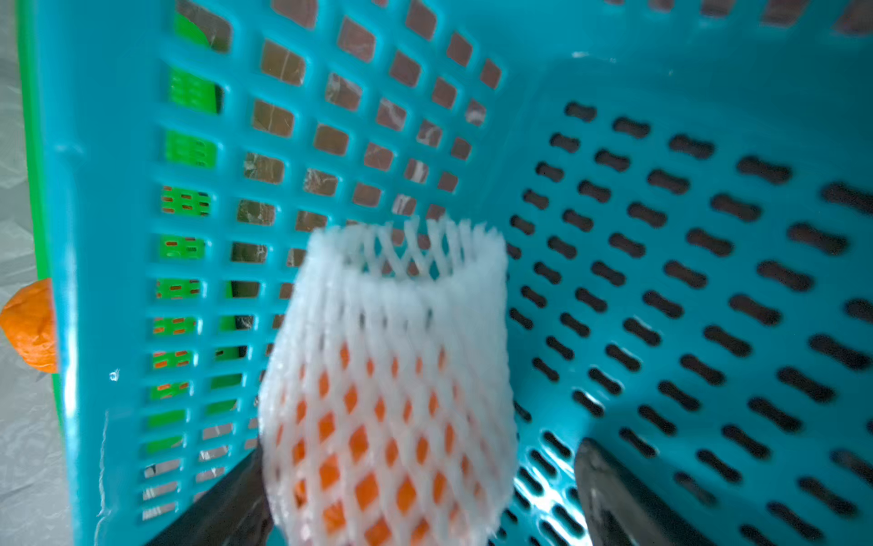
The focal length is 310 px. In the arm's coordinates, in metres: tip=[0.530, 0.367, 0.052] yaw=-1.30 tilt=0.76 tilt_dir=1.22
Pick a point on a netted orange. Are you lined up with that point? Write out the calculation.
Netted orange: pixel (368, 426)
Where the gripper would land if lowered vertically: (428, 449)
Error right in the image ≈ 0.007 m (measured in the arm's xy plane; from this camera angle, the point appears left of the landing spot)
Error up in the image ≈ 0.021 m
Image right, in the arm's axes = (cos(yaw), sin(yaw)) = (cos(-1.30), sin(-1.30)) = (0.267, -0.964)
Image up, in the arm's axes = (-sin(yaw), cos(yaw)) = (0.964, 0.267)
Move = error right × image right + error up × image up = 0.007 × (0.267, -0.964) + 0.021 × (0.964, 0.267) = (0.022, -0.001) m
New position = tip + move = (0.530, 0.367) + (0.022, -0.001) = (0.552, 0.366) m
Length of the move = √(0.022² + (-0.001)²) = 0.022 m
Lined up (within 0.02 m)? 0.022 ≥ 0.02, so no
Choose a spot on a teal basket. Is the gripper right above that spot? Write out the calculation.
Teal basket: pixel (684, 213)
Where the gripper would land if lowered vertically: (428, 449)
Error right in the image ≈ 0.060 m
Error up in the image ≈ 0.066 m
Image right, in the arm's axes = (cos(yaw), sin(yaw)) = (cos(-1.30), sin(-1.30)) = (0.267, -0.964)
Image up, in the arm's axes = (-sin(yaw), cos(yaw)) = (0.964, 0.267)
Move = error right × image right + error up × image up = 0.060 × (0.267, -0.964) + 0.066 × (0.964, 0.267) = (0.080, -0.040) m
New position = tip + move = (0.530, 0.367) + (0.080, -0.040) = (0.610, 0.327) m
Length of the move = √(0.080² + (-0.040)²) = 0.089 m
Lined up (within 0.02 m)? 0.089 ≥ 0.02, so no
